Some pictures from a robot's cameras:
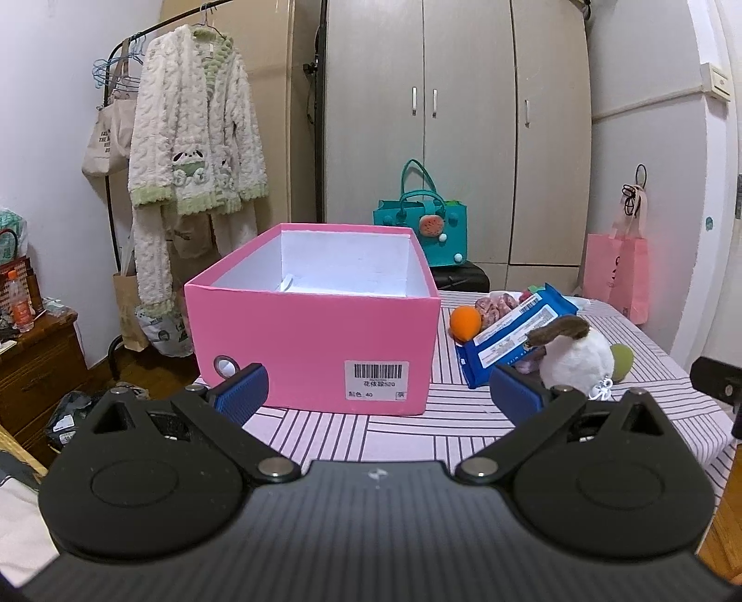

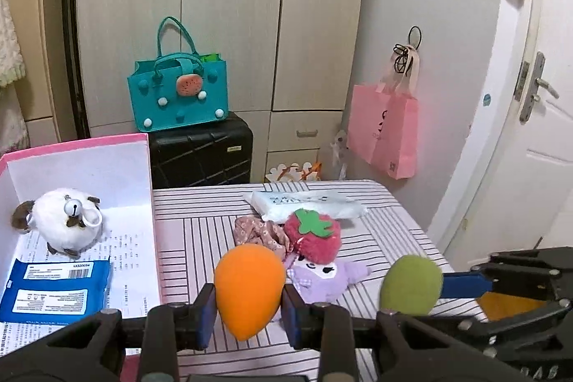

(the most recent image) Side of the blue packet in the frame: left.
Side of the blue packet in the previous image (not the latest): right.
